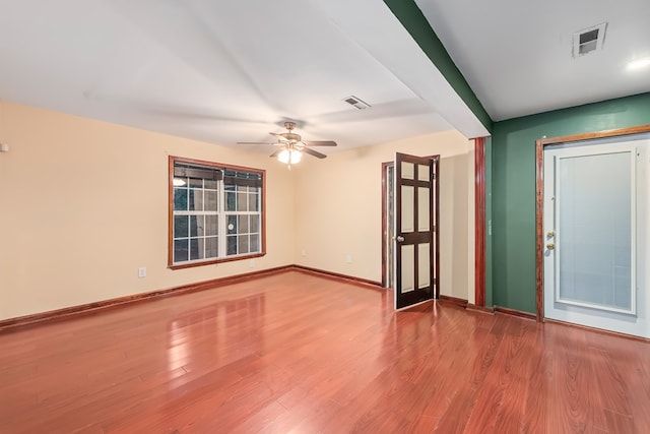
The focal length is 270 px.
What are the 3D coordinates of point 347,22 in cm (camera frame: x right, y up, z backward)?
(12, 104, -146)

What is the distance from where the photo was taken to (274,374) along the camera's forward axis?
2182 millimetres

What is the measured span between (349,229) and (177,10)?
407 cm

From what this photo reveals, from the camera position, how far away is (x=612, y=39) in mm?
1864

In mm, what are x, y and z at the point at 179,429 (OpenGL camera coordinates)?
(-868, -1265, -1625)

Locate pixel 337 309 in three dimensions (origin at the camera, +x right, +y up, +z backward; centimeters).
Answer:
(17, -124, -365)

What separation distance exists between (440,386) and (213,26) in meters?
2.98

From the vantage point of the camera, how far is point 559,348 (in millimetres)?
2598

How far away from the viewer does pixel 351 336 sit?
2.85 meters

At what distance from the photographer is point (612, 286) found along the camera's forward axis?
2.87m

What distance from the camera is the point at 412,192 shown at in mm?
3846

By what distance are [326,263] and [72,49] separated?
4.57 metres

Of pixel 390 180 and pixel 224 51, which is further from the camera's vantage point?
pixel 390 180

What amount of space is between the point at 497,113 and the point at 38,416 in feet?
15.9

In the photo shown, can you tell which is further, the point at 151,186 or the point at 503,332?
the point at 151,186

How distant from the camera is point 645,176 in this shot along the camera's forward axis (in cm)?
270

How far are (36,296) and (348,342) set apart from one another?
12.1 ft

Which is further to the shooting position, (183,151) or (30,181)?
(183,151)

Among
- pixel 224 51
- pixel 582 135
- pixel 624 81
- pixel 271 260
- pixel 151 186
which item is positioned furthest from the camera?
pixel 271 260

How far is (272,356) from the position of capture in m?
2.46

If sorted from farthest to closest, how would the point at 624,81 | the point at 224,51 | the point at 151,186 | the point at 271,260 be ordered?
the point at 271,260
the point at 151,186
the point at 624,81
the point at 224,51

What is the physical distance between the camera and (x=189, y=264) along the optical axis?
14.9ft

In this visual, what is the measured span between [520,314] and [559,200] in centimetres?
143
